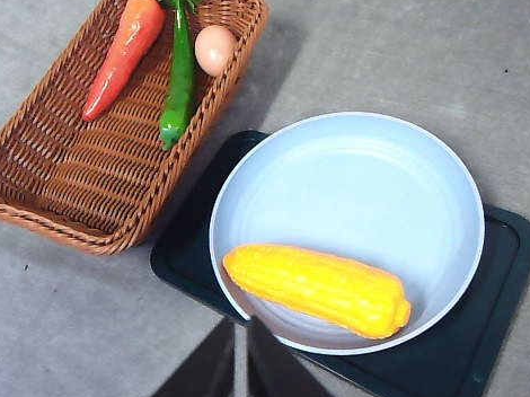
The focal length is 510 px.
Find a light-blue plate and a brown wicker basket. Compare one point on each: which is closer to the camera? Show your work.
Light-blue plate: at (365, 187), depth ≈ 41.0 cm
Brown wicker basket: at (89, 185), depth ≈ 48.2 cm
Depths: 41.0 < 48.2
Closer to the camera: light-blue plate
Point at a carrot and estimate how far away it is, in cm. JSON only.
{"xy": [142, 18], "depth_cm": 50.6}
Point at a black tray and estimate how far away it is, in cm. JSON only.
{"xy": [433, 377], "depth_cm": 33.2}
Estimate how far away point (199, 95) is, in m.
0.488
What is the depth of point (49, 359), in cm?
41.4
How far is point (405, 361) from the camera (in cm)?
34.1
